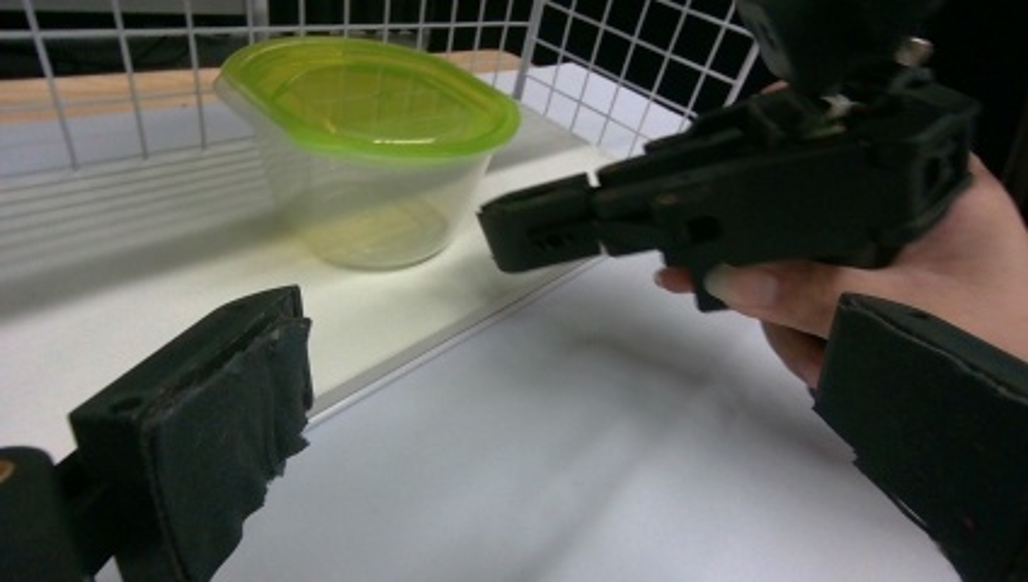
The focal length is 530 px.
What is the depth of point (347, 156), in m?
0.160
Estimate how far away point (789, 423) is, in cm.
22.8
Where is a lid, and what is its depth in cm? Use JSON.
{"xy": [364, 98], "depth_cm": 22.5}
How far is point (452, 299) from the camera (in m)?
0.213
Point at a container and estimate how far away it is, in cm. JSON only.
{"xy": [384, 127], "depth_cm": 22.6}
